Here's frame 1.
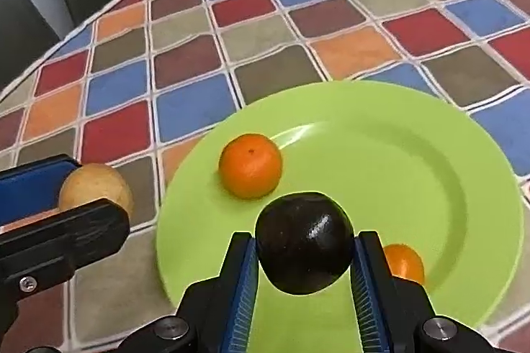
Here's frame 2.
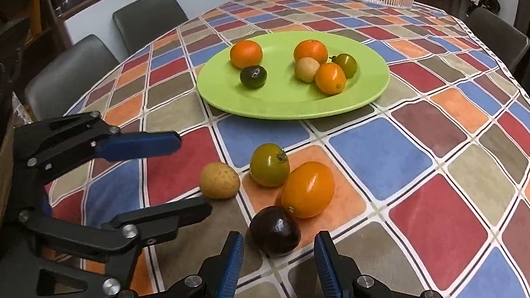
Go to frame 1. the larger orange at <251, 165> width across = 41 millimeters.
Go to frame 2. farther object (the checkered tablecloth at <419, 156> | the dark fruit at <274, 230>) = The checkered tablecloth.
